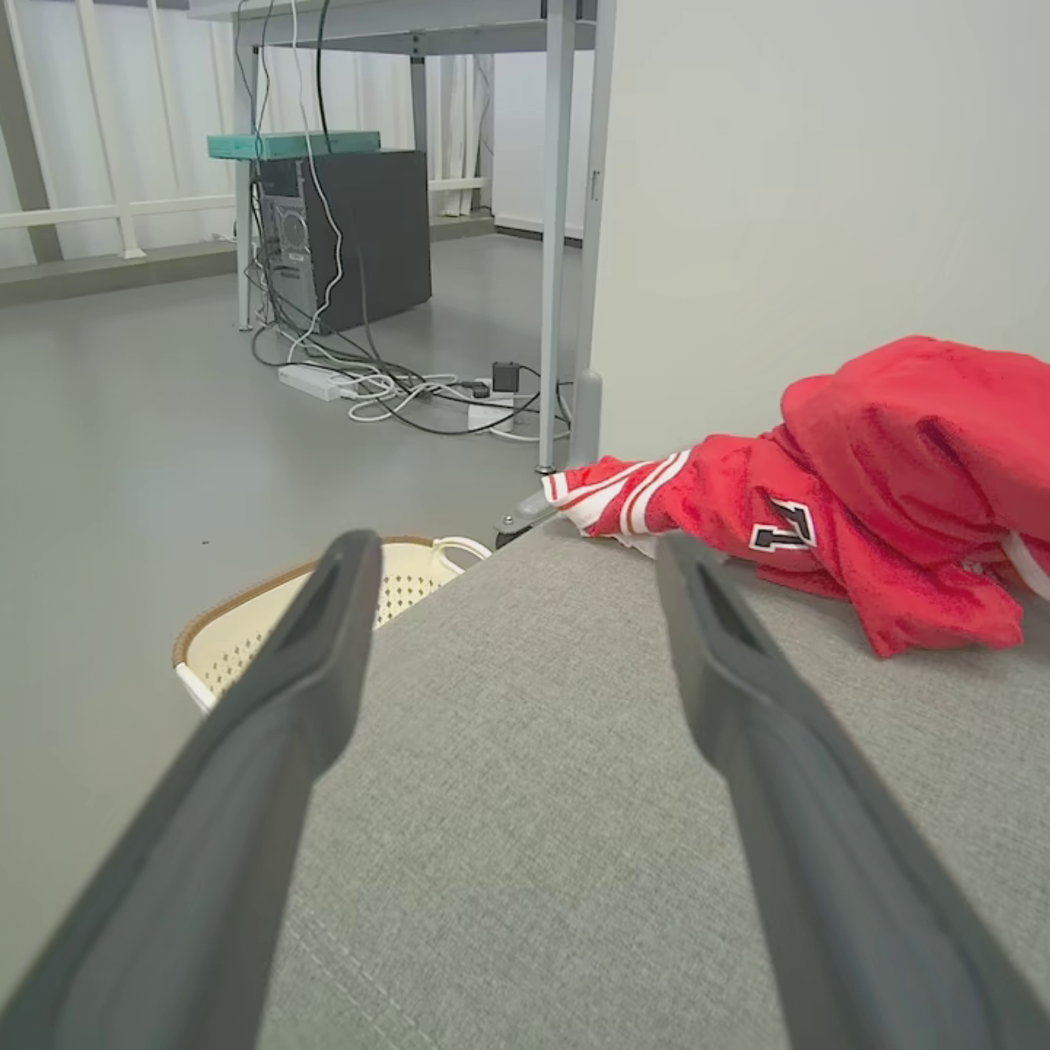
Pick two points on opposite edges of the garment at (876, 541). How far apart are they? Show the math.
Real size ≈ 14.0 cm
Endpoints: (871, 350), (880, 656)
Size in the image = √((880 − 871)² + (656 − 350)²) = 306 px
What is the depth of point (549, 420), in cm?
125.2
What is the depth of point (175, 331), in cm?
209.1
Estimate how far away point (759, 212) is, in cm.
80.2
